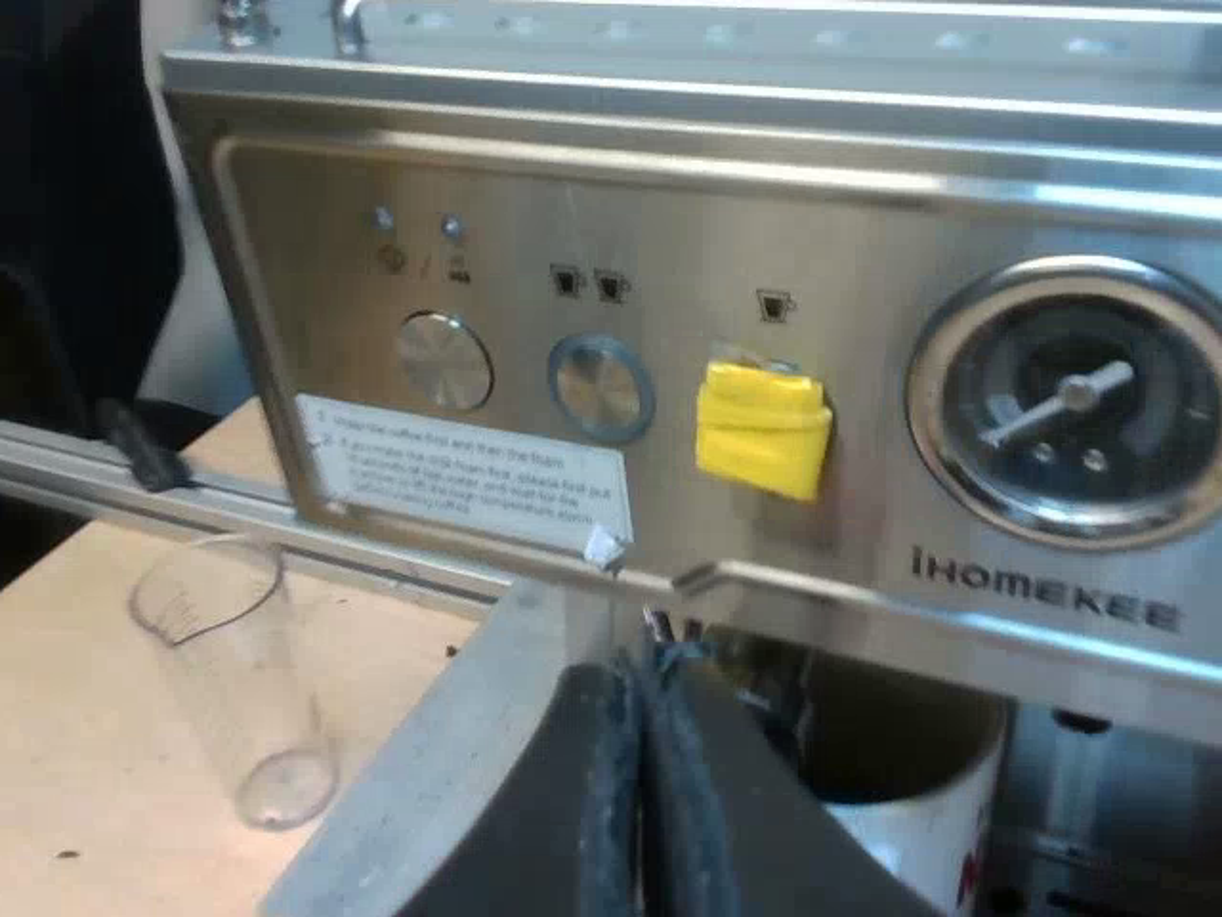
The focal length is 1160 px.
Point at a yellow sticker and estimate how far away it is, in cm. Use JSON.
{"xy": [762, 428], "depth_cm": 18.5}
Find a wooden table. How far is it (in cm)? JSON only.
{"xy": [77, 765], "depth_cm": 51.3}
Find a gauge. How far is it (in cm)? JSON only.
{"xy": [1070, 405], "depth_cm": 16.7}
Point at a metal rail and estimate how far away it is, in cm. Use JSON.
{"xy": [191, 493], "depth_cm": 65.4}
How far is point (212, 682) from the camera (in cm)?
43.5
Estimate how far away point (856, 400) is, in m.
0.178
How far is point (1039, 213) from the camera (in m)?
0.155
